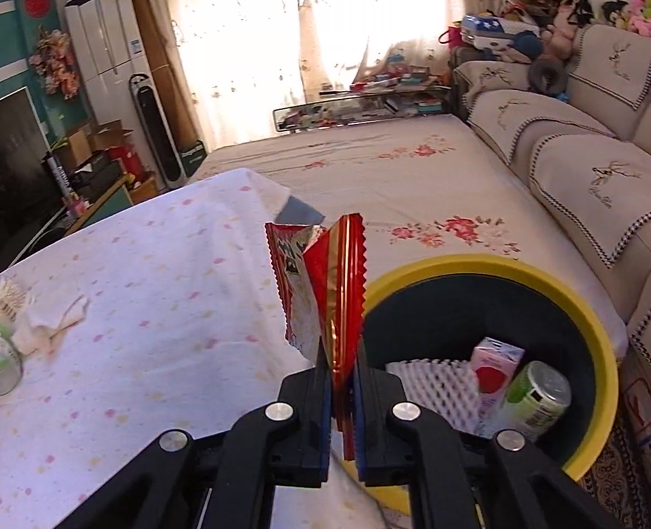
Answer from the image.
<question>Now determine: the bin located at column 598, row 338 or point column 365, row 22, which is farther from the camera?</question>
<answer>point column 365, row 22</answer>
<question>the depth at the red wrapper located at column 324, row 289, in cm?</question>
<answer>approximately 10.5 centimeters</answer>
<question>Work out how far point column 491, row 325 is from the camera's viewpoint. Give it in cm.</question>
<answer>approximately 31.0 centimeters</answer>
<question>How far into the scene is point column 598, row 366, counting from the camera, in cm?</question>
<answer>approximately 18.2 centimeters</answer>
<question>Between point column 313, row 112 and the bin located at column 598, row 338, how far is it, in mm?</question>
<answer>approximately 2435 millimeters</answer>
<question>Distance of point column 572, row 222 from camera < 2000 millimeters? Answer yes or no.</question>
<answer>yes</answer>
